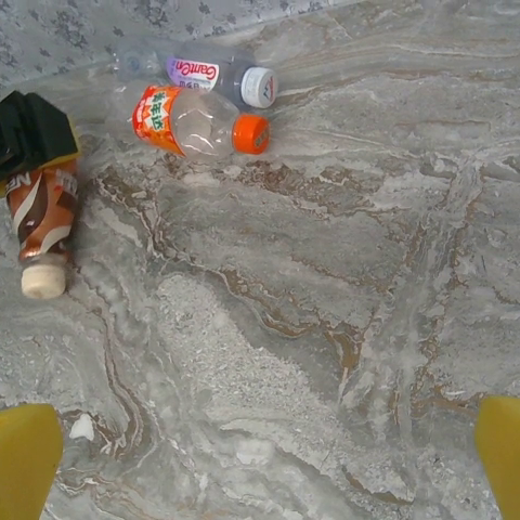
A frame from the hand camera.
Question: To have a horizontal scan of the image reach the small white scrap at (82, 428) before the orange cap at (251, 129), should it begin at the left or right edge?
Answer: left

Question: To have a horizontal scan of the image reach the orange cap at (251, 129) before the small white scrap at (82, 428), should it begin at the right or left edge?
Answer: right

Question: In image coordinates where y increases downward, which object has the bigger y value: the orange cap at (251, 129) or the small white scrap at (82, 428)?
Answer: the small white scrap

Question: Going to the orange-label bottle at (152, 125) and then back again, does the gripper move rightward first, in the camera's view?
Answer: no

